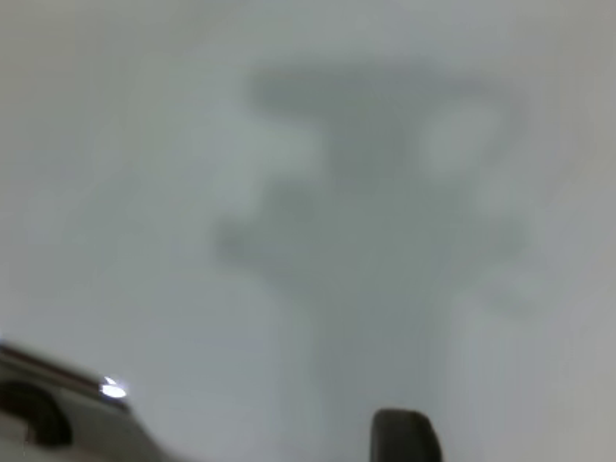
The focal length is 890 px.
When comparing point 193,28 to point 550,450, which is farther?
point 550,450

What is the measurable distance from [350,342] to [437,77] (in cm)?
15.3

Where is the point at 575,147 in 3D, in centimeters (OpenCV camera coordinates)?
(14.5, -4.5, 49.9)

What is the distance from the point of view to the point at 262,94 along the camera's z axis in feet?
1.58

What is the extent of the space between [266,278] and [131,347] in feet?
0.28

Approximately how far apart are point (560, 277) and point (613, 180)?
6.0cm

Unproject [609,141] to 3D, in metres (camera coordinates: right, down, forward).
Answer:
(0.163, -0.048, 0.500)

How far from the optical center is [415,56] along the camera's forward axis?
486mm

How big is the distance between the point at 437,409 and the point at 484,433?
30mm

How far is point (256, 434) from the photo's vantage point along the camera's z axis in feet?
1.66

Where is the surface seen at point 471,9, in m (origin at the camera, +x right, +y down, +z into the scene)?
(0.087, -0.118, 0.485)

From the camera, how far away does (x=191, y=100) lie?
18.92 inches

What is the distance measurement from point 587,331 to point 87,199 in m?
0.29

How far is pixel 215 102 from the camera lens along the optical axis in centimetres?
48.2

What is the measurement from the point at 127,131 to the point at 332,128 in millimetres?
112

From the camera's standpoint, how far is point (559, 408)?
51.8 centimetres

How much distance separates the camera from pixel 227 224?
0.49 m

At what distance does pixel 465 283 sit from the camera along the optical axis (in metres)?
0.50

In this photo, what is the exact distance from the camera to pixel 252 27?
0.48 meters
